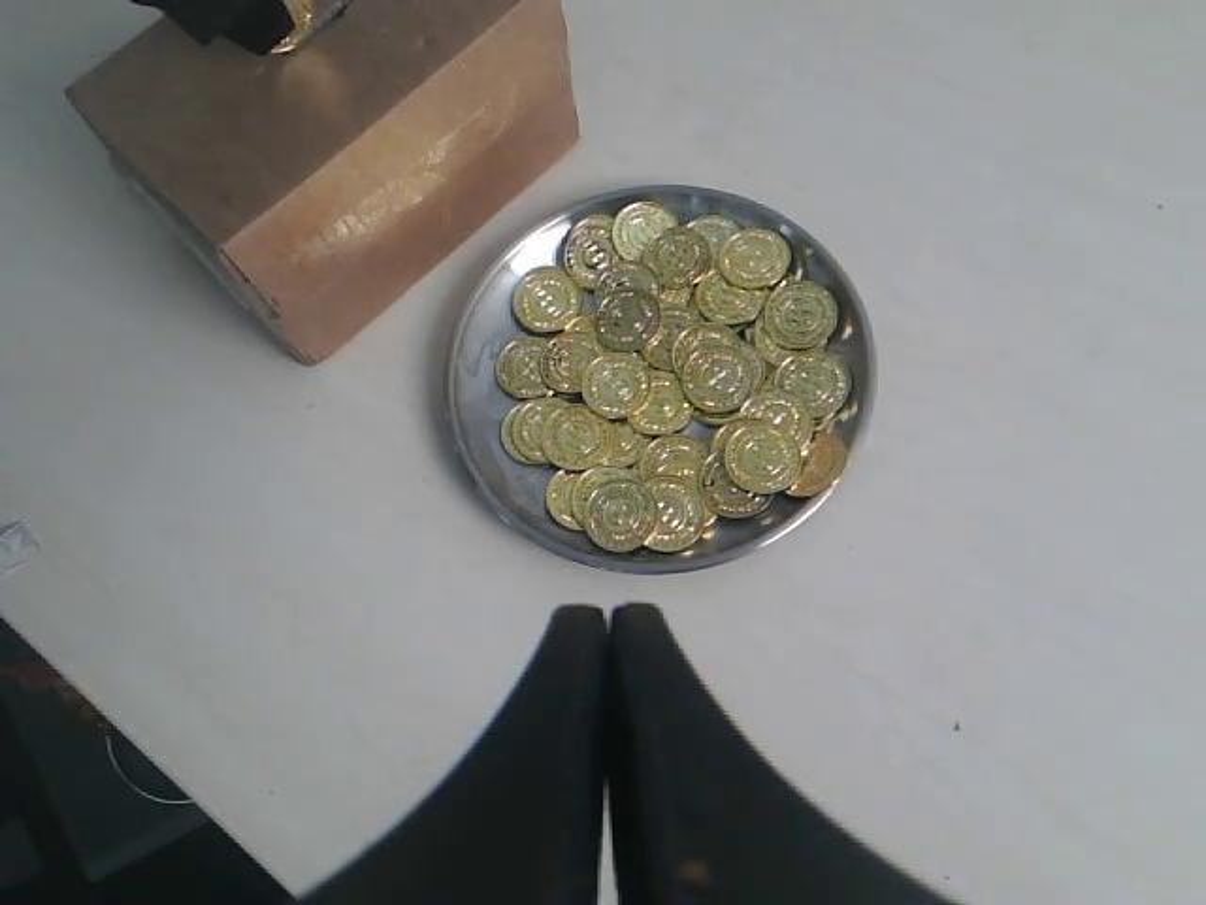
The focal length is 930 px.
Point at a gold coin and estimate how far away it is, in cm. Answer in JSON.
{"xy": [756, 259], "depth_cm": 45.5}
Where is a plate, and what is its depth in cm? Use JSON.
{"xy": [513, 489], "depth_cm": 43.2}
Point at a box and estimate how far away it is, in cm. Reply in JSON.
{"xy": [325, 170], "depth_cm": 39.7}
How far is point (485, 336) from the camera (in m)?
0.465
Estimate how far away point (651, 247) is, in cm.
47.1
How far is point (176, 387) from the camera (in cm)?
48.6
